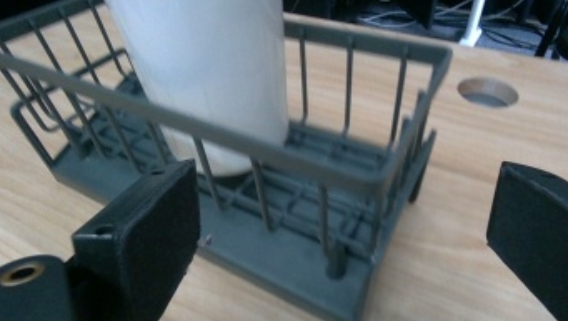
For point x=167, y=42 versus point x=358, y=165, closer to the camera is point x=167, y=42.
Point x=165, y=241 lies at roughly 7.7cm from the camera.
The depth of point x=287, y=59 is 37.2cm.
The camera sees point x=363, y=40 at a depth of 17.9cm.
